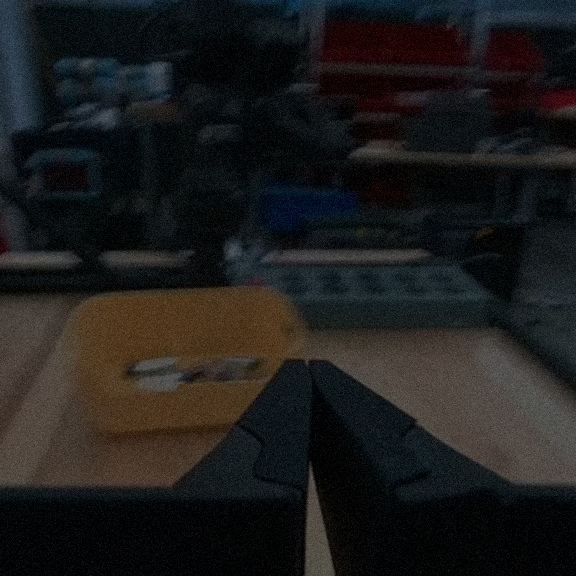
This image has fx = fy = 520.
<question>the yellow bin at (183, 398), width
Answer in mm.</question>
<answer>Roughly 199 millimeters.</answer>
